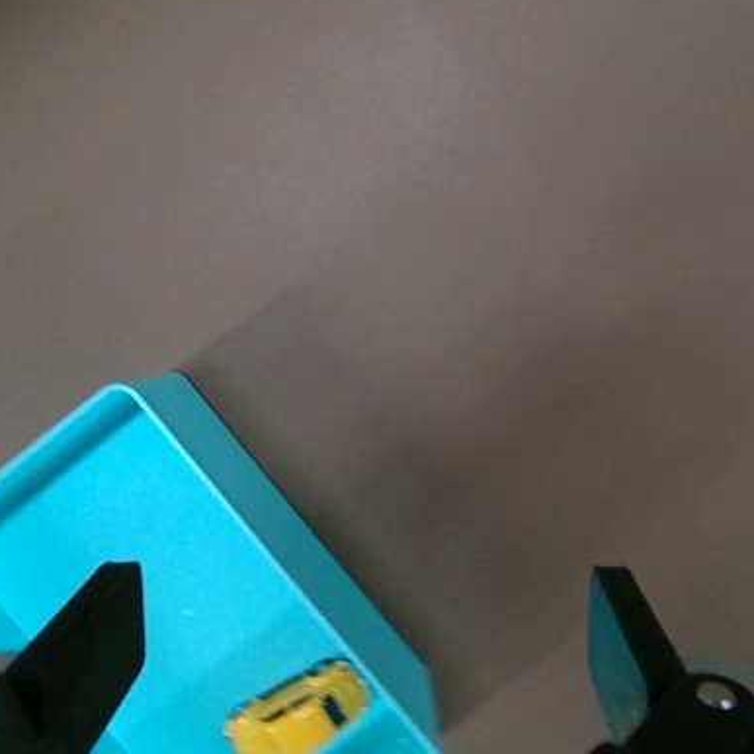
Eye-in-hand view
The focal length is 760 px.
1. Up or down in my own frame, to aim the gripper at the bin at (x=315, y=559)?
Down
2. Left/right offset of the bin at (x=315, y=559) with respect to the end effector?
6.1 cm to the left
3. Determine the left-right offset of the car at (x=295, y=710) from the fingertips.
7.7 cm to the left
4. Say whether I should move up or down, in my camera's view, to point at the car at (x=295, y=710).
Down
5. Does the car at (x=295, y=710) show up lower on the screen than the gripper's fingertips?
Yes
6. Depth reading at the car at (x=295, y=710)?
53.5 cm
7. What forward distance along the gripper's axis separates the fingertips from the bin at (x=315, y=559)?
34.3 cm
